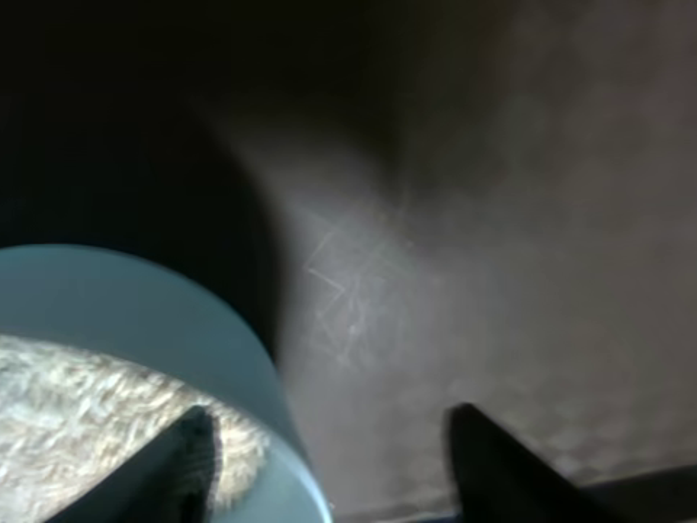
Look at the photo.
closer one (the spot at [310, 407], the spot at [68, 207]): spot at [68, 207]
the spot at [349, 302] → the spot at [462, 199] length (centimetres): 3.9
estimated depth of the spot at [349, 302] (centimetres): 12.6
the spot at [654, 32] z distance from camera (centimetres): 10.2
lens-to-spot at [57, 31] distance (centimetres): 8.5
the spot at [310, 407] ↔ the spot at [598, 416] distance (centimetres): 10.1
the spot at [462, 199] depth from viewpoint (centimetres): 11.5
